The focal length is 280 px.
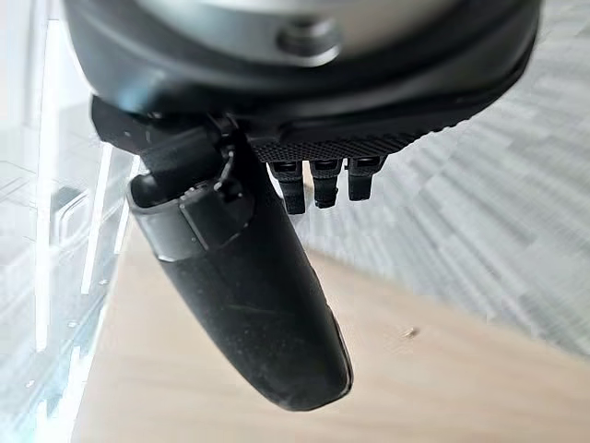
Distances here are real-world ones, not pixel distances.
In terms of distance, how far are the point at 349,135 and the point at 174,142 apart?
38mm

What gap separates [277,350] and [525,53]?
0.087m

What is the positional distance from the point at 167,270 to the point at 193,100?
0.118 ft

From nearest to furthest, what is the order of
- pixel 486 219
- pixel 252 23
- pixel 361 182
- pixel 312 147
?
pixel 252 23 → pixel 312 147 → pixel 361 182 → pixel 486 219

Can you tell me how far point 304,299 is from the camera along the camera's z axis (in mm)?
74

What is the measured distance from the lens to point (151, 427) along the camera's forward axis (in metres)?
0.199

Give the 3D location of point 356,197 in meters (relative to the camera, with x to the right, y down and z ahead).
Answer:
(0.036, -0.019, 0.163)

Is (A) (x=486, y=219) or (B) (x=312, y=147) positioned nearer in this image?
(B) (x=312, y=147)

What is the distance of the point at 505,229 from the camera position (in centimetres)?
83.2

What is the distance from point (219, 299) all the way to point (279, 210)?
0.025m

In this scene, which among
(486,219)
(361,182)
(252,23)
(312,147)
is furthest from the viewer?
(486,219)

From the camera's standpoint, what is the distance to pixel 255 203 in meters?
0.061

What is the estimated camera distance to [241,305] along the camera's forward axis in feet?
0.223

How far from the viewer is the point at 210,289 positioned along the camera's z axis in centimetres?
6.5

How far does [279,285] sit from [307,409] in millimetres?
47

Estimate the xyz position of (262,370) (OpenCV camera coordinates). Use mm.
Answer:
(-9, 39, 78)

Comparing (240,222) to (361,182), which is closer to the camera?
(240,222)

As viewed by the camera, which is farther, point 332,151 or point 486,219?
point 486,219

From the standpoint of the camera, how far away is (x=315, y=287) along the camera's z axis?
0.078m

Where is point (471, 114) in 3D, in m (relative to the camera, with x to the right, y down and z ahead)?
(0.040, -0.026, 0.063)

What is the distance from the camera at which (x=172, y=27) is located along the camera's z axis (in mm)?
44

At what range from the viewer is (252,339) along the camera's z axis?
2.85 inches
